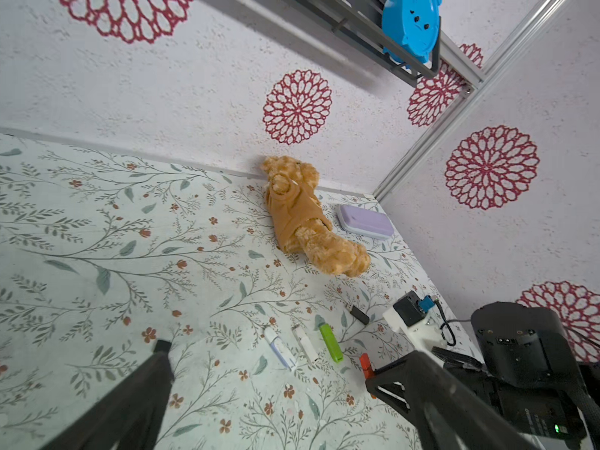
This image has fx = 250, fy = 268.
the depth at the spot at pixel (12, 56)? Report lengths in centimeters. 34.2 centimeters
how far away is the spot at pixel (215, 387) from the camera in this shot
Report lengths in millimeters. 318 millimeters
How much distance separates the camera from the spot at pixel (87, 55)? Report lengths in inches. 14.7 inches
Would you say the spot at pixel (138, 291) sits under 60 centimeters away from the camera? yes
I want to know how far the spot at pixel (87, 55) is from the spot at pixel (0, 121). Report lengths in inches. 6.7 inches
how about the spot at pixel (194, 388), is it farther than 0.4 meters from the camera no
